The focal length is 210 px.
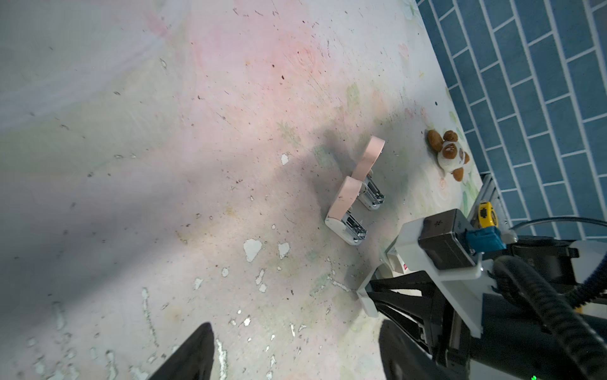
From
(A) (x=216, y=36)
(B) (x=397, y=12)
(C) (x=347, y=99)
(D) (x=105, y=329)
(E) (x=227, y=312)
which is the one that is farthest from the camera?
(B) (x=397, y=12)

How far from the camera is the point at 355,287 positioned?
0.275 m

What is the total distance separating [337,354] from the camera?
247 millimetres

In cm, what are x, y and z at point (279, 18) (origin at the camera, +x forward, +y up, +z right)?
(26.8, 22.1, -2.0)

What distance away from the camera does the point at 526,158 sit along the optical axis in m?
0.547

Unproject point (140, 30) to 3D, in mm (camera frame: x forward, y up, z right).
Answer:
(184, 142, -133)

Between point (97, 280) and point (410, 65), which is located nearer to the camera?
point (97, 280)

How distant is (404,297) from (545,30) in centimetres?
62.1

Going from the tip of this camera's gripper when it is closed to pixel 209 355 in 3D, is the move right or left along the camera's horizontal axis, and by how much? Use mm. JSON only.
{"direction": "left", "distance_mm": 35}

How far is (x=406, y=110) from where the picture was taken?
40.9 centimetres

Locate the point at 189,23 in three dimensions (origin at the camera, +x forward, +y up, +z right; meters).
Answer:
(0.207, 0.167, -0.103)

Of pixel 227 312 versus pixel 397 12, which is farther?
pixel 397 12

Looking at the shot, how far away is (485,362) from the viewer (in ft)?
0.550

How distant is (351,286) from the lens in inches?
10.75

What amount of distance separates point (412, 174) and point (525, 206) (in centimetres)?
48.6

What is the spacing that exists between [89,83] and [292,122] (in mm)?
180

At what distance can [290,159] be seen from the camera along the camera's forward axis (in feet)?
0.812

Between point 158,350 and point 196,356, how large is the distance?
0.120 metres

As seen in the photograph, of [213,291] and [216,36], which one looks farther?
[216,36]

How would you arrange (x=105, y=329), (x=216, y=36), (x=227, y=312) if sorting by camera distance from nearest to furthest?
(x=105, y=329)
(x=227, y=312)
(x=216, y=36)

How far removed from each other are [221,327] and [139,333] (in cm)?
5.9

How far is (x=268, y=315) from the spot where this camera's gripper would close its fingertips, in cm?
12.8

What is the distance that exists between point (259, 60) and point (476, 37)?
23.01 inches

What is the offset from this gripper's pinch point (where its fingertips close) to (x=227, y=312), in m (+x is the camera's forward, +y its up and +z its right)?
(0.096, -0.036, -0.059)

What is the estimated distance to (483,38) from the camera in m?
0.501

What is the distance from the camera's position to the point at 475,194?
543mm

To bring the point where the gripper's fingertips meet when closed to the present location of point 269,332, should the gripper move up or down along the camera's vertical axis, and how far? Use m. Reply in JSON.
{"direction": "down", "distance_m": 0.063}
